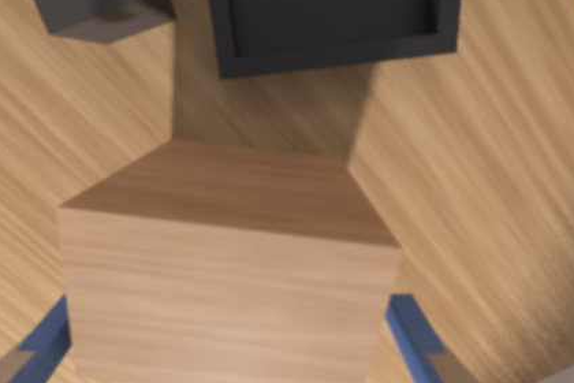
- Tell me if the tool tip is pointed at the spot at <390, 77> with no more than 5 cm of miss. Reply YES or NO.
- NO
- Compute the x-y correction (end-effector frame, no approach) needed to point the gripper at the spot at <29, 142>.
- Aiming the tool tip at the spot at <29, 142> without moving forward requires 10.1 cm to the left and 3.3 cm up.
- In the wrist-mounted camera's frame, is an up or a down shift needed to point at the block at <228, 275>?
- To point right at the block at <228, 275>, the image-frame shift for the gripper is up.
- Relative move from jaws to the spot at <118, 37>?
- Along the gripper's own axes, the spot at <118, 37> is offset from the fingertips by 5.0 cm to the left, 7.7 cm up and 6.2 cm forward.
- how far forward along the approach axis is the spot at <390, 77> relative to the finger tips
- In the pointing direction, the distance still to close between the jaws and the spot at <390, 77> is 6.2 cm.
